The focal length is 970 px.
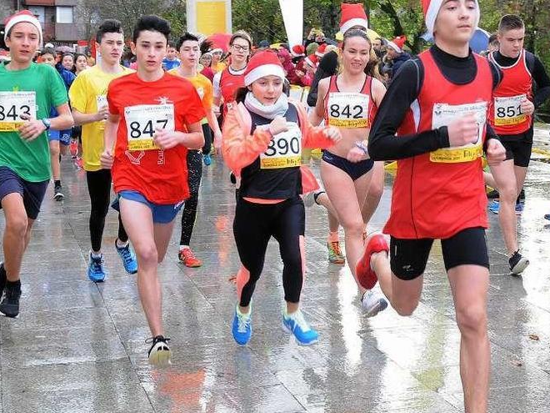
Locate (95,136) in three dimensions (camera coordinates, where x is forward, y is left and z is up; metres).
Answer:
(7.85, 1.46, 0.57)

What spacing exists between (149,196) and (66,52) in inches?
603

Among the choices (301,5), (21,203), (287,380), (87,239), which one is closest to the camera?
(287,380)

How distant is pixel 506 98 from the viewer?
9174 millimetres

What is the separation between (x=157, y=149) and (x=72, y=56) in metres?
14.9

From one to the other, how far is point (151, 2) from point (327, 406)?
49.9 m

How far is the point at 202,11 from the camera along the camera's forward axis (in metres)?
23.3

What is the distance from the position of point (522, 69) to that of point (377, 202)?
2328 mm

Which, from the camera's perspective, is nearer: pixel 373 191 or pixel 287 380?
pixel 287 380

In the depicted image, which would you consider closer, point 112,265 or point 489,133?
point 489,133

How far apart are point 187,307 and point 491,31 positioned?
28.6m

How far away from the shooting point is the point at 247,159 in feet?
17.7

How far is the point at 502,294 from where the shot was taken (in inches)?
288

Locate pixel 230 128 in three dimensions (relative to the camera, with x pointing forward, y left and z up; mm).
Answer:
(5629, 260, 456)

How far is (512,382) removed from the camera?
5.20m

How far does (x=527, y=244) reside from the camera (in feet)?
31.0

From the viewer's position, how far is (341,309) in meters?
6.81

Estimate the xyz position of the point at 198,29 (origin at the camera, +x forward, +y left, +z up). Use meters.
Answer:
(23.52, 1.86, 4.30)

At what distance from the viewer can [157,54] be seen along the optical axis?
5.86 metres

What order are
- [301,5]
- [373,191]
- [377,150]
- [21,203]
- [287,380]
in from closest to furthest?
[377,150] < [287,380] < [21,203] < [373,191] < [301,5]

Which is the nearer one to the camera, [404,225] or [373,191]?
[404,225]

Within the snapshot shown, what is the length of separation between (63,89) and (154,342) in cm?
223

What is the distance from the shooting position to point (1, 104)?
651 cm
